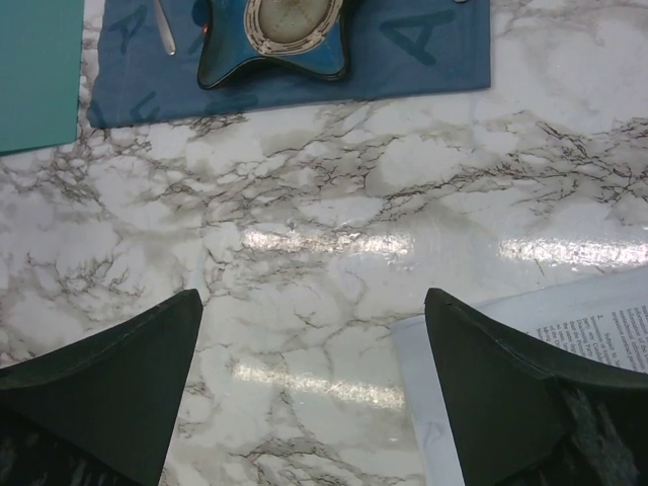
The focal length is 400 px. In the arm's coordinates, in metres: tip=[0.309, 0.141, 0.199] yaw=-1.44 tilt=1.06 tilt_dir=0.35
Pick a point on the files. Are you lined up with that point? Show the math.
Files: at (608, 334)
Spot straight below the gripper: (403, 300)
Offset right in the image: about 0.137 m
Offset up in the image: about -0.025 m
Image right, in the arm's axes = (cos(yaw), sin(yaw)) = (cos(-1.44), sin(-1.44)) = (0.130, -0.991)
Image up, in the arm's axes = (-sin(yaw), cos(yaw)) = (0.991, 0.130)
Move = offset right * image right + offset up * image up = 0.137 * (0.130, -0.991) + (-0.025) * (0.991, 0.130) = (-0.007, -0.139) m
Target = tip + move = (0.309, 0.141) + (-0.007, -0.139) = (0.302, 0.002) m
Length of the move = sqrt((-0.007)^2 + (-0.139)^2) = 0.139 m
Lined up (within 0.02 m)? 0.139 >= 0.02, so no
